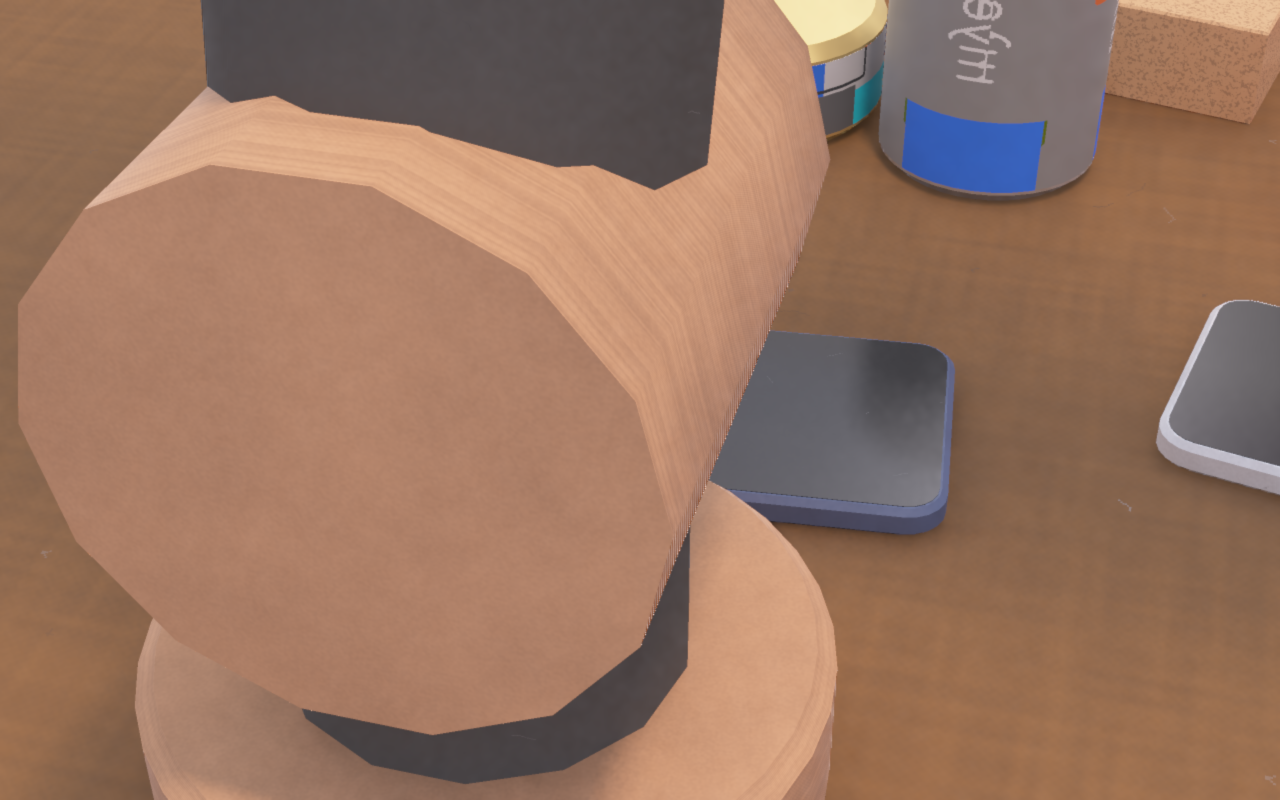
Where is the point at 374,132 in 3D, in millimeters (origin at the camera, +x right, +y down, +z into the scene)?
(-36, -36, 261)

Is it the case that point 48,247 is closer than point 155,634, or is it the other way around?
point 155,634

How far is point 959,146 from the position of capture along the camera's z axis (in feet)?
1.83

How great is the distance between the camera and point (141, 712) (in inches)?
14.14

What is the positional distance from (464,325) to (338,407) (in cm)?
2.7

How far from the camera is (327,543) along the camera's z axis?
290 millimetres

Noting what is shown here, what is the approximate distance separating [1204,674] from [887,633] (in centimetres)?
6.8

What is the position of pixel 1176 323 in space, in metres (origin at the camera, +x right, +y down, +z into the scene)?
(0.145, -0.021, 0.519)

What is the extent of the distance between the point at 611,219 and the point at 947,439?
0.21 metres

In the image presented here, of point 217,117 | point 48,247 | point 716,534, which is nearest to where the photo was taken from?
point 217,117

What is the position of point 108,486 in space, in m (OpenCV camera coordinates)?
(-0.082, 0.013, 0.296)

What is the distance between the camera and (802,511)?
0.45 m

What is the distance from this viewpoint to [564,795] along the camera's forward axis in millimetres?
338

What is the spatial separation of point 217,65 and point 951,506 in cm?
23.3

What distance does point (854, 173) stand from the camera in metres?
0.58

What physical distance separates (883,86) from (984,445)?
0.494 feet

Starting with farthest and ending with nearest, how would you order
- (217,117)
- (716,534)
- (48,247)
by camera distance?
1. (48,247)
2. (716,534)
3. (217,117)

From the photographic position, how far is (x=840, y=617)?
42.6cm

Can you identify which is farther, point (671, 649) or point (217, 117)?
point (671, 649)

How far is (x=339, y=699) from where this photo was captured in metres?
0.31

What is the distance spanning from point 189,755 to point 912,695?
151 mm

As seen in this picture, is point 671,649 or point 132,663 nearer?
point 671,649

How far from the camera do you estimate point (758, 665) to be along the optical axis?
364mm
